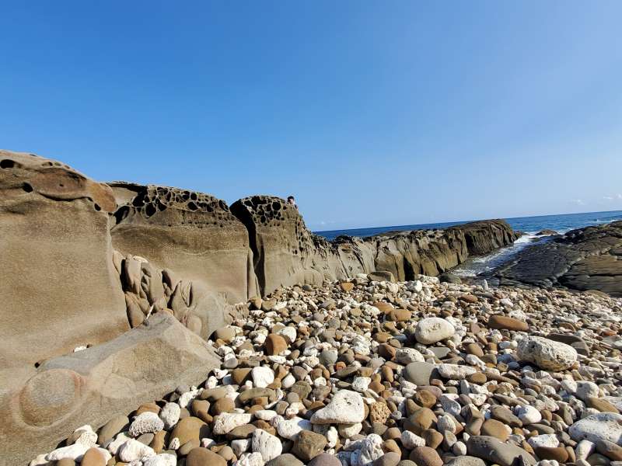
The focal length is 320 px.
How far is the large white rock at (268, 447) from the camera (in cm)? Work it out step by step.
Edge pixels: (253, 432), (280, 455)
Real size ≈ 24.0 cm
Size in the image = √((280 − 253)² + (455 − 432)²) = 35 px
Distance = focal length × real size / size in the image = 320 × 24.0 / 35 = 219.4 cm
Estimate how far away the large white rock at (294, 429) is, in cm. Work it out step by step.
Edge pixels: (276, 430), (311, 427)
Real size ≈ 25.9 cm
Size in the image = √((311 − 276)² + (430 − 427)²) = 35 px
Distance = focal length × real size / size in the image = 320 × 25.9 / 35 = 236.8 cm
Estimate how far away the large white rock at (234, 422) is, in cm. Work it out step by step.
Edge pixels: (213, 420), (250, 420)
Real size ≈ 27.8 cm
Size in the image = 250 − 213 = 37 px
Distance = focal length × real size / size in the image = 320 × 27.8 / 37 = 240.4 cm
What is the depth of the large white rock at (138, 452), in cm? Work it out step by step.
Edge pixels: (118, 456), (154, 451)
Real size ≈ 25.0 cm
Size in the image = √((154 − 118)² + (456 − 451)²) = 36 px
Distance = focal length × real size / size in the image = 320 × 25.0 / 36 = 222.2 cm
